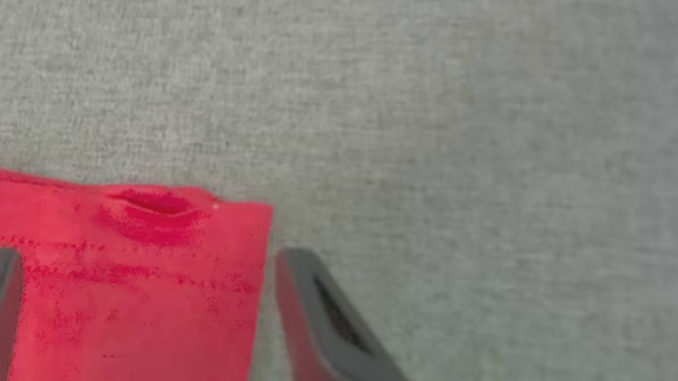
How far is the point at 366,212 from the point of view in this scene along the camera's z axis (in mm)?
147

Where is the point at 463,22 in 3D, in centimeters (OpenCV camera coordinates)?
(2.8, -4.0, 16.8)

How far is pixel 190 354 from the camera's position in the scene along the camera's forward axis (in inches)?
5.14

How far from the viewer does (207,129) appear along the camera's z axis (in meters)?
0.149

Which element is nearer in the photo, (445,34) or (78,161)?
(78,161)

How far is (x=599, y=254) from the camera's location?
0.152 m

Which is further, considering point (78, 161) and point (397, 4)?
point (397, 4)

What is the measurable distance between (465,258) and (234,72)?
67mm

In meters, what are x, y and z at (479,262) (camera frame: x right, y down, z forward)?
(0.028, 0.015, 0.147)

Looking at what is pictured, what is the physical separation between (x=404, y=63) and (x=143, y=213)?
0.071 meters

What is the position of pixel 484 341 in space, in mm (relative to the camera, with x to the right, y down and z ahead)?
(29, 31, 142)

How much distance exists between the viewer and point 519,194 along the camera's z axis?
15.3 centimetres

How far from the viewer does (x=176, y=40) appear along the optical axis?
15.7cm

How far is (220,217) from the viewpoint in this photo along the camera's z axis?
0.142m

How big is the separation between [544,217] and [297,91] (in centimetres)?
6.0

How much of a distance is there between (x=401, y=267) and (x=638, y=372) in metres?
0.049

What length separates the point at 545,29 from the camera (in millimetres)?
170

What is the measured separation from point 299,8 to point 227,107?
0.032 m

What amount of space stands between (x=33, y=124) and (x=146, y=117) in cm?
2.8

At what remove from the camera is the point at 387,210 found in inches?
5.83
